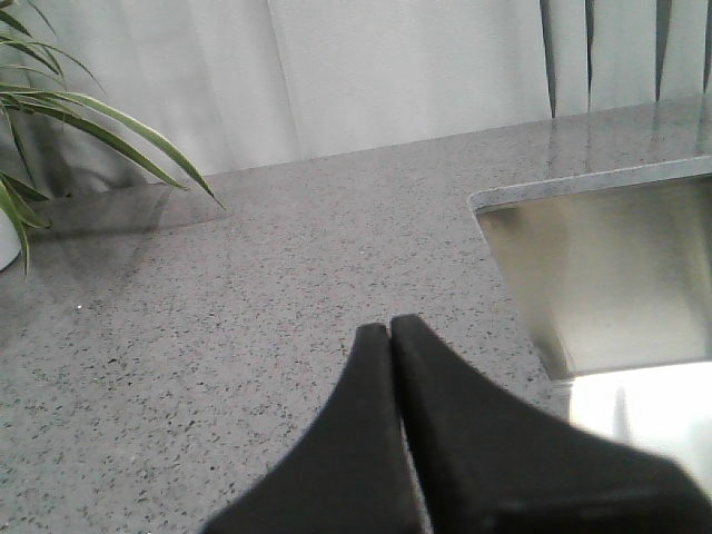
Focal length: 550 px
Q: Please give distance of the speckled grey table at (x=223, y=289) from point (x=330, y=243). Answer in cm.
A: 8.6 centimeters
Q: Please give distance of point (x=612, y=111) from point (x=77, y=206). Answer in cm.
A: 59.0 centimeters
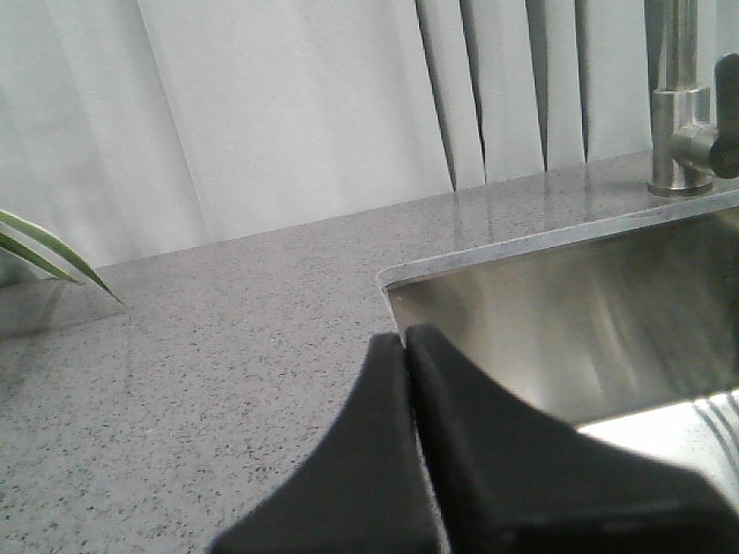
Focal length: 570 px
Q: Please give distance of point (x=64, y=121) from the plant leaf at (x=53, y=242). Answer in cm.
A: 17.5 centimeters
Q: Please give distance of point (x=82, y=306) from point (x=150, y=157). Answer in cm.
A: 18.6 centimeters
